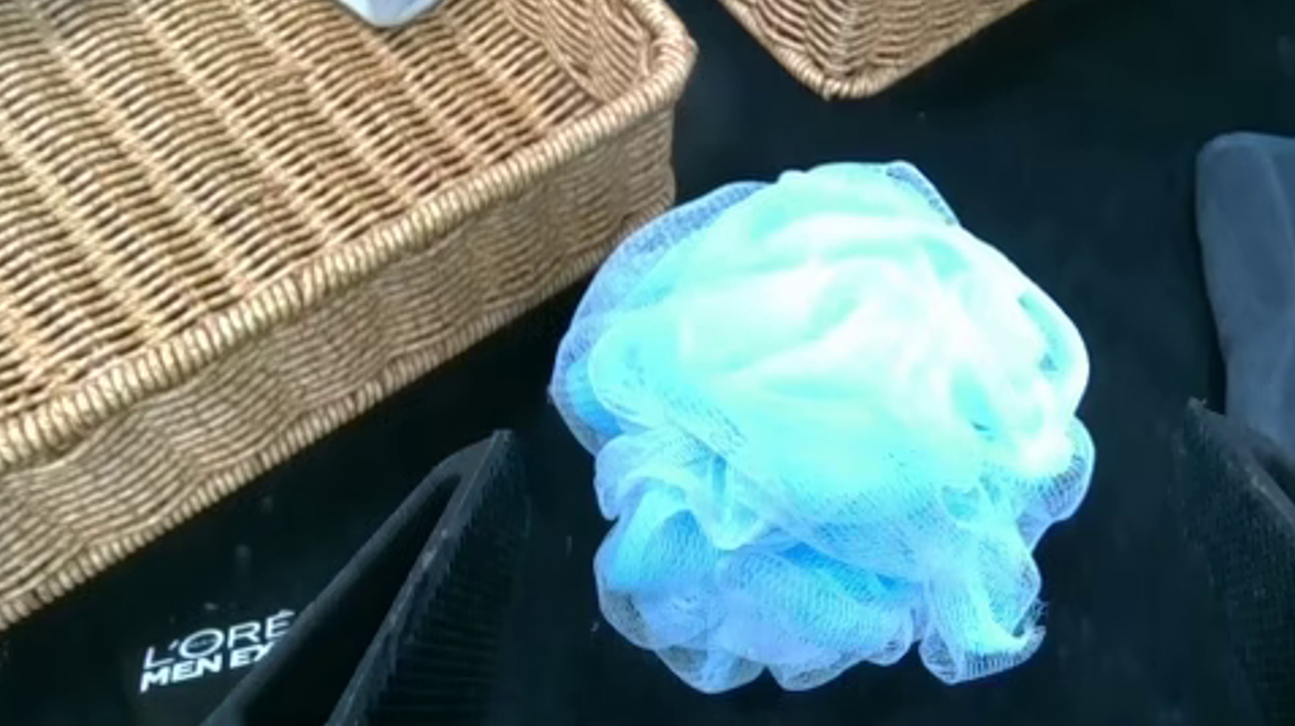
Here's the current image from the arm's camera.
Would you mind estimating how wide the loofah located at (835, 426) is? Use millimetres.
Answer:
That'd be about 127 mm.
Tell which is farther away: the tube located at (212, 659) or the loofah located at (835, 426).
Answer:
The farther one is the tube.
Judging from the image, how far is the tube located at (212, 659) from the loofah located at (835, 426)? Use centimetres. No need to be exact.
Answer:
Roughly 18 cm.
